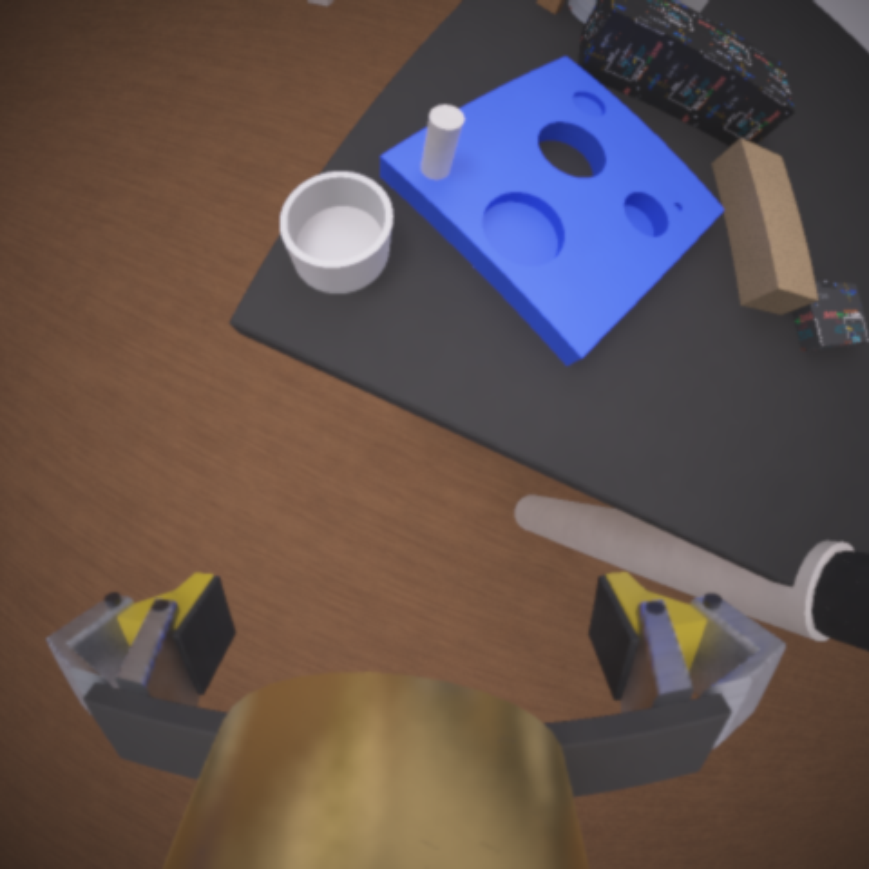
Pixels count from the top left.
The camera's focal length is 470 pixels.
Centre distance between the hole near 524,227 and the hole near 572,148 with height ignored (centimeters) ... 8 cm
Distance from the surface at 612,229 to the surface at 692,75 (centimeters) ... 18 cm
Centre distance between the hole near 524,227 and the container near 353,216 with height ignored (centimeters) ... 11 cm
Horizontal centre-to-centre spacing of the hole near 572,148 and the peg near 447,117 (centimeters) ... 10 cm
